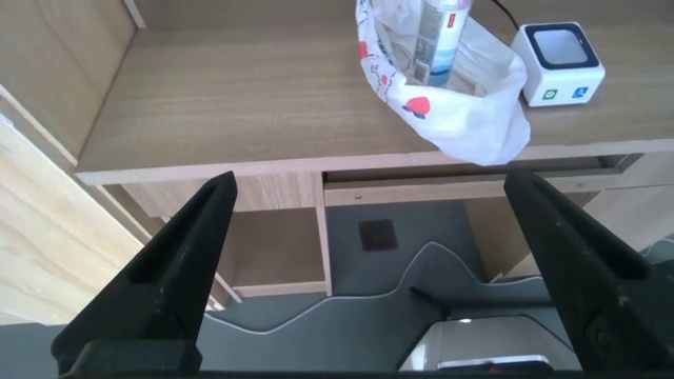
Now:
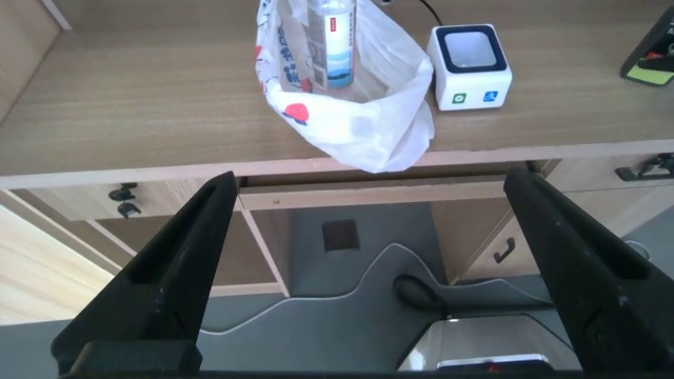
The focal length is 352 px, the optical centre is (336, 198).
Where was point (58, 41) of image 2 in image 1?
[134, 39]
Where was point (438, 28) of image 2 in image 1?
[526, 26]
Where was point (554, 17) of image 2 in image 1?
[619, 16]
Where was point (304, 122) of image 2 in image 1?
[423, 116]
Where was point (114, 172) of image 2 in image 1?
[217, 166]
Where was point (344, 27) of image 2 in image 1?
[460, 24]
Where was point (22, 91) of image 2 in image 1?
[109, 87]
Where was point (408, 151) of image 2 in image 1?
[511, 144]
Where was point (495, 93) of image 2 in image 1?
[585, 89]
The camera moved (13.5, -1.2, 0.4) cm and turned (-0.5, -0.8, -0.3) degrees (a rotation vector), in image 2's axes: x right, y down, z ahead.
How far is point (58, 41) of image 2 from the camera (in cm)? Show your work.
In image 1: (134, 39)
Lens distortion: small
Corrected for the turn = (134, 39) rotated by (0.5, 0.8, 0.3) degrees = (141, 36)
Shift in x = 141 - 58 = 83 px
Pixels from centre = 141 - 336 = -195 px
Depth = (focal length * move right - pixels from centre * move ahead) / shift = (352 * 13.5 - (-195) * 0.4) / 83 = (4752 - (-78)) / 83 = 4830 / 83 = 58.2 cm
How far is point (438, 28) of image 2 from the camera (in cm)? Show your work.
In image 1: (526, 26)
Lens distortion: small
Corrected for the turn = (526, 26) rotated by (0.5, 0.8, 0.3) degrees = (534, 22)
Shift in x = 534 - 438 = 96 px
Pixels from centre = 534 - 336 = 198 px
Depth = (focal length * move right - pixels from centre * move ahead) / shift = (352 * 13.5 - 198 * 0.4) / 96 = (4752 - 79.2) / 96 = 4672.8 / 96 = 48.7 cm
